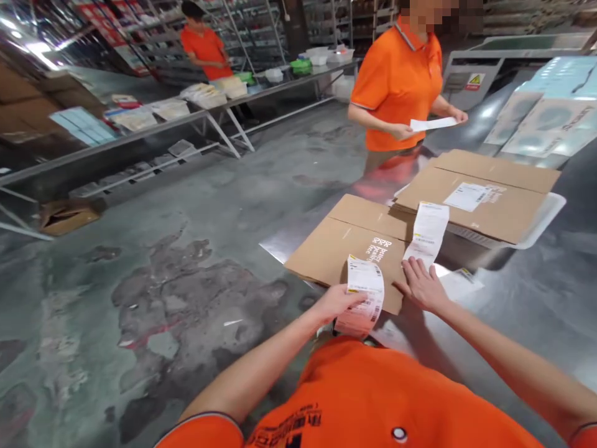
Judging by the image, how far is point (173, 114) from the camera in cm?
202.8

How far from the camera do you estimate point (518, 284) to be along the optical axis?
456 millimetres

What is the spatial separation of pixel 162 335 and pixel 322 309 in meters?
1.592

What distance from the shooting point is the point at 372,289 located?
1.248 ft

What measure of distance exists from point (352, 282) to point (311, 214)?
4.630 feet

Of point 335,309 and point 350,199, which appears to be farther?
point 350,199

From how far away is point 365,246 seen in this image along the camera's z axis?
0.522 m

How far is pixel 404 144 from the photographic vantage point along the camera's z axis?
3.057 feet

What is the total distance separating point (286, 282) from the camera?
142.7 centimetres

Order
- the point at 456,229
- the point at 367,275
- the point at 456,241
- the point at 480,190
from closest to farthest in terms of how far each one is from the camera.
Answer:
the point at 367,275
the point at 480,190
the point at 456,229
the point at 456,241

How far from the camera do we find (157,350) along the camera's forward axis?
4.432 feet

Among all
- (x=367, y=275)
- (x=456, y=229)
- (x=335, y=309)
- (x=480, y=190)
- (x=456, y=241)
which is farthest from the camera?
(x=456, y=241)

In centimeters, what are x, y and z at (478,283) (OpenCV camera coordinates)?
(50.6, 22.3, 48.2)

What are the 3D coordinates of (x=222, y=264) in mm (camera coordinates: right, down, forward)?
(-601, 436, 1713)

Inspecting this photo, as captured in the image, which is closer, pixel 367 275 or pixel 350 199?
pixel 367 275

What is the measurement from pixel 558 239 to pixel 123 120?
2984 mm

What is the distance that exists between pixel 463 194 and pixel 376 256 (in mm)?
336

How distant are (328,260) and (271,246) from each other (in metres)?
1.197

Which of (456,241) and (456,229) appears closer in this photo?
(456,229)

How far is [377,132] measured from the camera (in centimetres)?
94.6

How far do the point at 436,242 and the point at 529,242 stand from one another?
9.89 inches

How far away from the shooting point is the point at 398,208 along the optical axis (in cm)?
55.4

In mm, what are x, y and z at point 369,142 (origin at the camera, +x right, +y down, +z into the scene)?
(381, -572, 1006)
